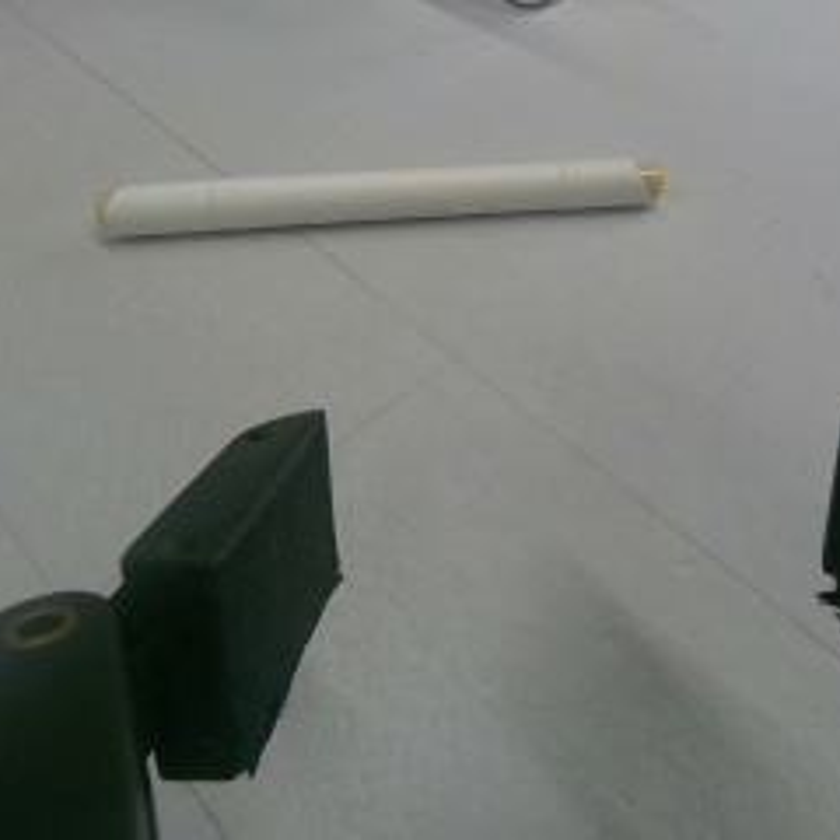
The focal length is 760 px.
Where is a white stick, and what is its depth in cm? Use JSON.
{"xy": [376, 197], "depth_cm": 20.0}
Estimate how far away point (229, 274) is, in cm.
19.2
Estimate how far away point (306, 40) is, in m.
0.263
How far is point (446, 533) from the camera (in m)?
0.150
